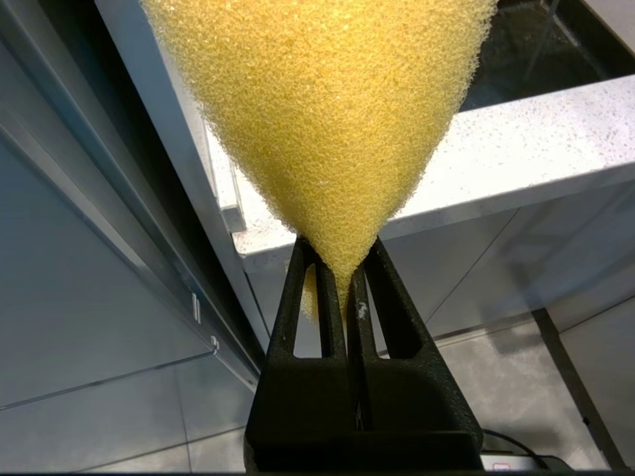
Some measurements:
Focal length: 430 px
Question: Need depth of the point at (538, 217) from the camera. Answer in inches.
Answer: 19 inches

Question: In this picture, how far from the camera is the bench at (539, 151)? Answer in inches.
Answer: 16 inches

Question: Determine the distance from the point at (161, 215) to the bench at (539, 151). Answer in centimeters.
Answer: 35 centimeters

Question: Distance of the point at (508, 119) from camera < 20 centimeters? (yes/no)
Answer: no

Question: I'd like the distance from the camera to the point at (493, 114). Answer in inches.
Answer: 17 inches

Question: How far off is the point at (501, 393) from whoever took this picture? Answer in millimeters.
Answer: 1060 millimeters

